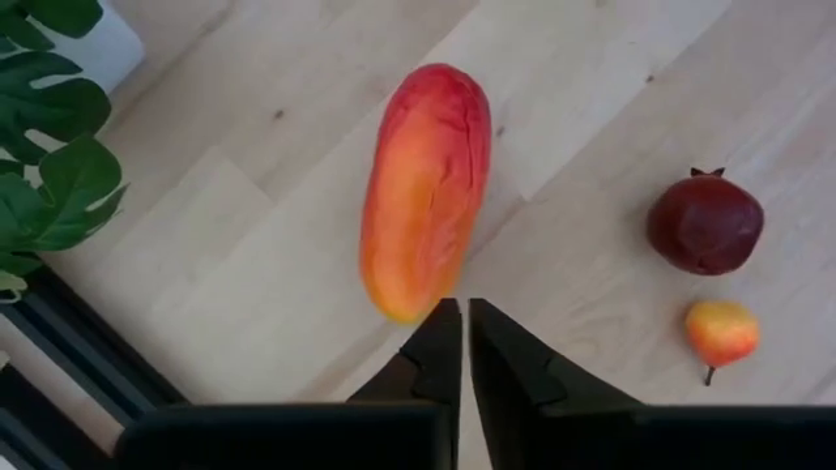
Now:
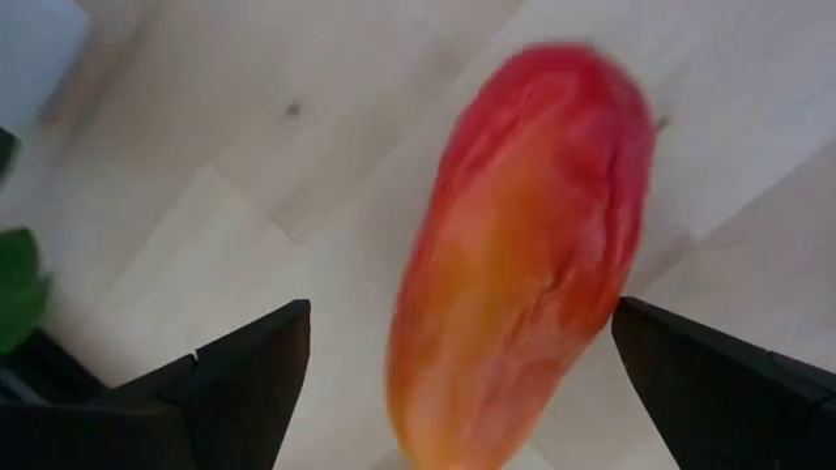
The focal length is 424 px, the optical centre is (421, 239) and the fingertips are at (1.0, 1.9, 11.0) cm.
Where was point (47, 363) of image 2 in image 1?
[63, 296]
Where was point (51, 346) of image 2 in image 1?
[65, 286]
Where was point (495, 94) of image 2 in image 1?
[406, 88]
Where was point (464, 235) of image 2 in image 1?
[396, 156]
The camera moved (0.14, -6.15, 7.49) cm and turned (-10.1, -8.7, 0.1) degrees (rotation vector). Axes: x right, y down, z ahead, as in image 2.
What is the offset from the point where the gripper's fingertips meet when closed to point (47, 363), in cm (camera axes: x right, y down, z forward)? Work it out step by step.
Match in image 1: (63, 296)
Lens distortion: small
Corrected for the turn = (63, 296) rotated by (10.1, 8.7, -0.1) degrees = (164, 219)
Shift in y = 219 − 363 = -144 px
Pixels from centre = 219 − 239 = -20 px
Depth = (focal length × move down − pixels from centre × move ahead) / shift = (424 × (-6.15) − (-20) × 7.49) / (-144) = (-2607.6 − (-149.8)) / (-144) = -2457.8 / (-144) = 17.1 cm
Right of the camera ≈ -15.3 cm
Down from the camera ≈ 5.1 cm
From the fingertips = (right, down, depth) − fingertips = (-15.3, 5.1, 17.1) − (1.0, 1.9, 11.0) = (-16.3, 3.2, 6.1) cm
Is that point where the fingertips would close? no
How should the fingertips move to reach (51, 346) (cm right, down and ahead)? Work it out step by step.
Match in image 1: (65, 286)
Lens distortion: small
Corrected for the turn = (65, 286) rotated by (10.1, 8.7, -0.1) degrees = (164, 210)
Shift in y = 210 − 346 = -136 px
Pixels from centre = 210 − 239 = -29 px
Depth = (focal length × move down − pixels from centre × move ahead) / shift = (424 × (-6.15) − (-29) × 7.49) / (-136) = (-2607.6 − (-217.21)) / (-136) = -2390.39 / (-136) = 17.6 cm
Right of the camera ≈ -15.6 cm
Down from the camera ≈ 4.5 cm
From the fingertips = (right, down, depth) − fingertips = (-15.6, 4.5, 17.6) − (1.0, 1.9, 11.0) = (-16.6, 2.6, 6.6) cm
Is that point where the fingertips would close? no
